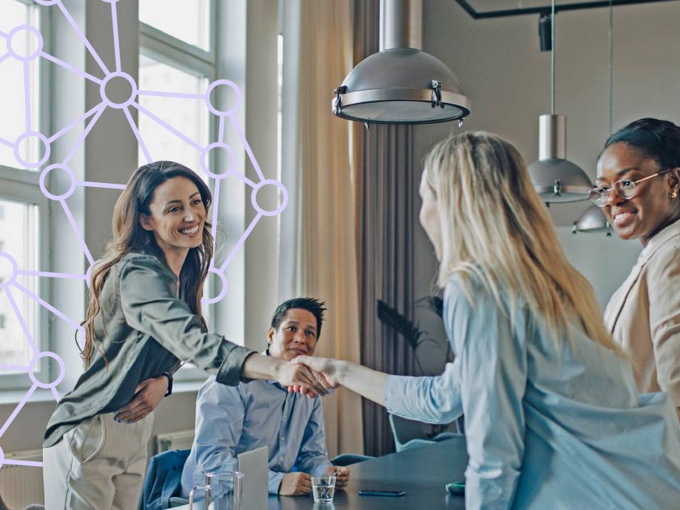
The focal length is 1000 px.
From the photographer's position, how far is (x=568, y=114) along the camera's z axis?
7.44 metres

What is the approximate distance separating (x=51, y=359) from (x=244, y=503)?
218 centimetres

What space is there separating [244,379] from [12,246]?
89.8 inches

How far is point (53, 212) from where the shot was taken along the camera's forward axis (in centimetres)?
441

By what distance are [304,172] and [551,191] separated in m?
1.87

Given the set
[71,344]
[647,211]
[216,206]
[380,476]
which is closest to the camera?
[647,211]

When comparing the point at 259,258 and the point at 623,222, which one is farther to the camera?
the point at 259,258

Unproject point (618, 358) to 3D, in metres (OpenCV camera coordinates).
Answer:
(0.47, 0.18, 1.69)

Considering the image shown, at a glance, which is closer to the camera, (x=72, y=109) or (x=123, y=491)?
(x=123, y=491)

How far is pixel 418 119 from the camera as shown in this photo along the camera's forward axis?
2966mm

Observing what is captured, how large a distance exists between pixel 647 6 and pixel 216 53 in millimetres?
3466

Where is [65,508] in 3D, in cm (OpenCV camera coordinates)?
(-63, 59, 235)

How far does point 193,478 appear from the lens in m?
3.43

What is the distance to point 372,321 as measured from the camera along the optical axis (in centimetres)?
676

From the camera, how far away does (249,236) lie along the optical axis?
5.60 meters

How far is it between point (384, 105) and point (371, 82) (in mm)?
132

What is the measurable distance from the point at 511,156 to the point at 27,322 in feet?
10.1

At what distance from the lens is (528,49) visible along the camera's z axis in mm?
7650

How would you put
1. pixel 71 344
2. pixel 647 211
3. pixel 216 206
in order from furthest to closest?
pixel 216 206
pixel 71 344
pixel 647 211

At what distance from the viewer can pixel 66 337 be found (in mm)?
4333

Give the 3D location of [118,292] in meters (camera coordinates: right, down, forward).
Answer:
(-0.52, 0.09, 2.38)

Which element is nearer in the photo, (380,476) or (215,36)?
(380,476)

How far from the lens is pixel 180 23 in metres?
5.49
